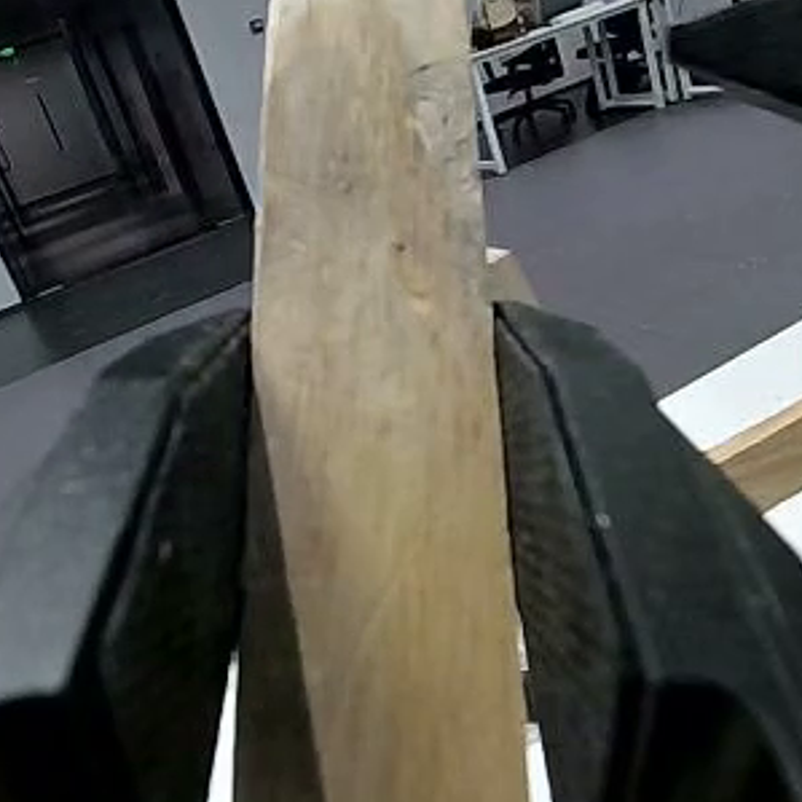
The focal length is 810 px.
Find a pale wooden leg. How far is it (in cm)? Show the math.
Pixel: (371, 344)
Edge pixels: (264, 449), (500, 449)
Apparent span = 500 - 264 = 236 px
Actual span ≈ 2.5 cm
Distance from the camera = focal length * actual span / apparent span = 810 * 2.5 / 236 = 8.6 cm
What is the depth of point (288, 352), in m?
0.088
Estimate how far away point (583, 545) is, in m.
0.061
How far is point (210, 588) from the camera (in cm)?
7.4
